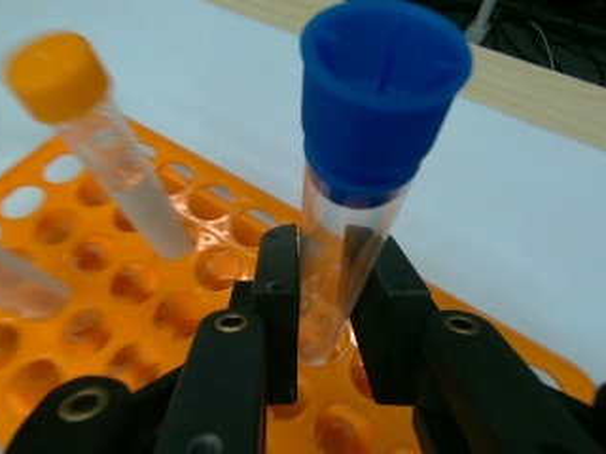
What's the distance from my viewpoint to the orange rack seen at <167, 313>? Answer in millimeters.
Looks like 143 millimeters.
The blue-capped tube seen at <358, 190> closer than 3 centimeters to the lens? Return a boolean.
false
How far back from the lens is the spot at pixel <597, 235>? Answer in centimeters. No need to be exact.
The depth is 22 centimeters.
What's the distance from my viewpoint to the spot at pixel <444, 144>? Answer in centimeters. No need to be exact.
Roughly 26 centimeters from the viewpoint.
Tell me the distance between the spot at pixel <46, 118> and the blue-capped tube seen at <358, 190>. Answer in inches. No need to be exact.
3 inches
